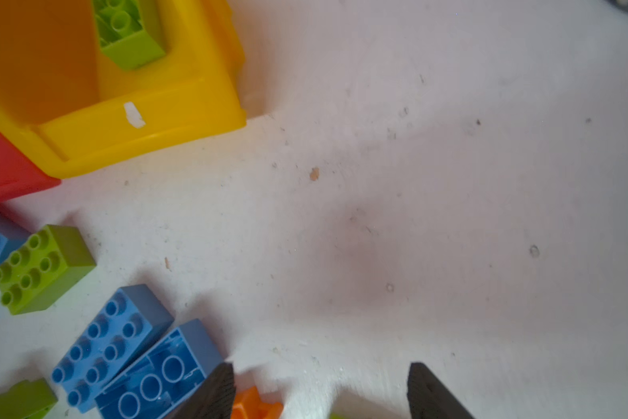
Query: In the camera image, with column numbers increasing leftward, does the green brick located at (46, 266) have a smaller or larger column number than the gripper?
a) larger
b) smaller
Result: a) larger
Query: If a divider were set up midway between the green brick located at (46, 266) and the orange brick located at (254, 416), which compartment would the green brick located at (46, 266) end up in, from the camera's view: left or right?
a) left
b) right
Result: a) left
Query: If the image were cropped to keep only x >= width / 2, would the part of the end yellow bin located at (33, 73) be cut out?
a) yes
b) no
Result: a) yes
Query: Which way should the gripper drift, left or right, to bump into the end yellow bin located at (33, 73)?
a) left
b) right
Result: a) left
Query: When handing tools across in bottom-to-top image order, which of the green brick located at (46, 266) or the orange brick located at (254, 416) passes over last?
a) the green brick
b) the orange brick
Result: a) the green brick
